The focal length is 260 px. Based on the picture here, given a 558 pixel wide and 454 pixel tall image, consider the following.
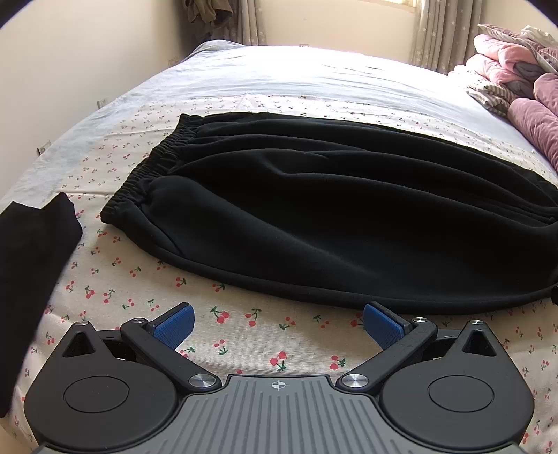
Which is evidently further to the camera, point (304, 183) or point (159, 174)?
point (159, 174)

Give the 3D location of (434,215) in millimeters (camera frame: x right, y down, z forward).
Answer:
(171, -28, 251)

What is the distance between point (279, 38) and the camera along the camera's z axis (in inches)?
72.72

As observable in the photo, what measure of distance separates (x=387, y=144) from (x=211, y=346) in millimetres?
340

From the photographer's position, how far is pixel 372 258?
240 mm

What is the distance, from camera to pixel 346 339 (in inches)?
7.83

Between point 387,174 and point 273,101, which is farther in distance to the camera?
point 273,101

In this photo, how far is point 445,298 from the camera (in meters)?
0.21

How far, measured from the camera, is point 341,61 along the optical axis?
2.974 ft

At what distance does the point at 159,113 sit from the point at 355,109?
44.6 centimetres

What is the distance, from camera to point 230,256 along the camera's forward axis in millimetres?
238

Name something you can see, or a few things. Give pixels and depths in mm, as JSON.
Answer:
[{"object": "bed", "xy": [244, 335], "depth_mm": 203}, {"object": "elastic waistband", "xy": [153, 164], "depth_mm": 317}]

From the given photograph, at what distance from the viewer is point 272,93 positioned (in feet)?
1.87

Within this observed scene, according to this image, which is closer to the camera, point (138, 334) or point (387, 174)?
point (138, 334)

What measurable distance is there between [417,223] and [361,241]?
0.07 meters

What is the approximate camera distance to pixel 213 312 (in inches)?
8.50

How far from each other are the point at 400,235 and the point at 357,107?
0.40 metres

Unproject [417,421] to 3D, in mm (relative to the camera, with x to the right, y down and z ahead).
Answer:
(30, 40, 41)
